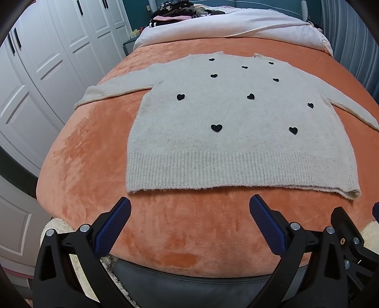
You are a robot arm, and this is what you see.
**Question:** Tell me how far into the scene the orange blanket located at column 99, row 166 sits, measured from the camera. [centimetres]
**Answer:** The estimated depth of the orange blanket located at column 99, row 166 from the camera is 25 cm.

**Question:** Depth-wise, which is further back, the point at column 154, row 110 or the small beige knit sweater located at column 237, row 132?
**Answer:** Of the pair the point at column 154, row 110 and the small beige knit sweater located at column 237, row 132, the one farther out is the point at column 154, row 110.

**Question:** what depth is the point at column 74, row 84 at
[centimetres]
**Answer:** Measured from the camera, the point at column 74, row 84 is 85 cm away.

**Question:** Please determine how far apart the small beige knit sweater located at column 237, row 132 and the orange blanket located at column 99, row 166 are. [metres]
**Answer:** A string stretched from the small beige knit sweater located at column 237, row 132 to the orange blanket located at column 99, row 166 would measure 0.27 m.

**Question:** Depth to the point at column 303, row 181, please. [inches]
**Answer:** The point at column 303, row 181 lies at roughly 7 in from the camera.

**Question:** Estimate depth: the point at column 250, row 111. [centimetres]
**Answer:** The point at column 250, row 111 lies at roughly 27 cm from the camera.

